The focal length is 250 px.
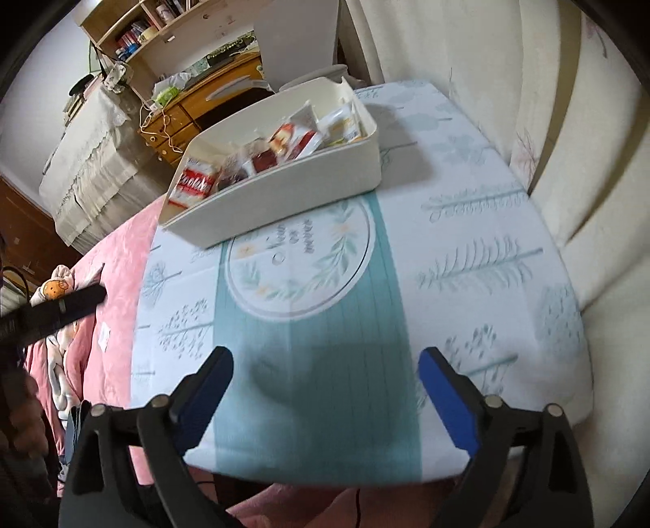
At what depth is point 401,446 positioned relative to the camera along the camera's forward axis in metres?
0.182

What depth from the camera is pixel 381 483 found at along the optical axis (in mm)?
170

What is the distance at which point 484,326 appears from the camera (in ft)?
0.659

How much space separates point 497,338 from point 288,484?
25.7 cm

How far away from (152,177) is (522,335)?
1.804 m

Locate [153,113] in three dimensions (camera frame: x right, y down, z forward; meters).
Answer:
(-0.990, -0.948, 0.923)

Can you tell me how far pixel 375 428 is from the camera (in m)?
0.197

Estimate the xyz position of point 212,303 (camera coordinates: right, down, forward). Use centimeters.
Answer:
(-15.4, 3.2, 31.2)

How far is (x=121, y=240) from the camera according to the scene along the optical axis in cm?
78.2

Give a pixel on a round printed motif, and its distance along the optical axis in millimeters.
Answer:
(298, 260), 295 millimeters

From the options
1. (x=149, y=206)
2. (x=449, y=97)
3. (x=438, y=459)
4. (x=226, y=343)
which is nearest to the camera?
(x=438, y=459)

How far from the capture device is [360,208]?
0.976 ft

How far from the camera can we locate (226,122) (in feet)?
1.246

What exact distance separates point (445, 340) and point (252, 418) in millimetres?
217

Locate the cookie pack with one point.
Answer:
(193, 184)

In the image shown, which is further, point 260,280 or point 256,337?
point 260,280

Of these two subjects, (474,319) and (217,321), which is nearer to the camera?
(474,319)

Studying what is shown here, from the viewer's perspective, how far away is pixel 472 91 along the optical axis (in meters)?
0.251

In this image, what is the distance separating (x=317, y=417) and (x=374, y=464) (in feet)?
0.243
